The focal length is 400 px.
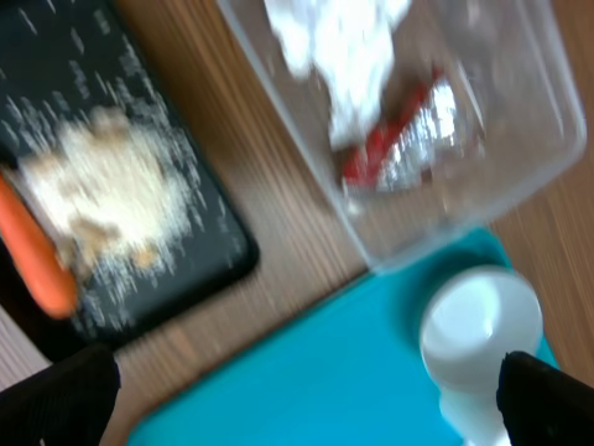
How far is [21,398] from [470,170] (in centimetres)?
37.8

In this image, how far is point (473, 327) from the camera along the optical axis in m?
0.401

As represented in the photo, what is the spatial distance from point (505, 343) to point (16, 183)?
17.82 inches

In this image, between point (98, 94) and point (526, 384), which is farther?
point (98, 94)

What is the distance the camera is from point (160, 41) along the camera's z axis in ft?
1.029

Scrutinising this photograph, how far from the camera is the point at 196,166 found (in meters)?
0.334

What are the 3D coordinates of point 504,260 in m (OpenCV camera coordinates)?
(0.202, 0.037, 0.383)

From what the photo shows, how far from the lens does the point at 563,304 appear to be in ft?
1.381

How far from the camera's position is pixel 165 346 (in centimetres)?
36.7

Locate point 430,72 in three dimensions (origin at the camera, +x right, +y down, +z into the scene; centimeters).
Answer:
(11.6, -13.1, 34.5)

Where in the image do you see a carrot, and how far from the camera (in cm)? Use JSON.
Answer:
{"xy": [24, 236], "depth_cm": 30.5}

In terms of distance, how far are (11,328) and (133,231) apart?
136mm

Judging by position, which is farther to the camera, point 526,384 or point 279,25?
point 279,25

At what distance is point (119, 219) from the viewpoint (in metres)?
0.326

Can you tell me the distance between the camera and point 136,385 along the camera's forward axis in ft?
1.216

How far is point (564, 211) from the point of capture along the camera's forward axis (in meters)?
0.397

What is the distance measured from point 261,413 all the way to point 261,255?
16.0 centimetres

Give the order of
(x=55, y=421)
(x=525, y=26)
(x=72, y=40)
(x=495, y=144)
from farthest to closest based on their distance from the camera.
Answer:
(x=495, y=144) → (x=72, y=40) → (x=525, y=26) → (x=55, y=421)
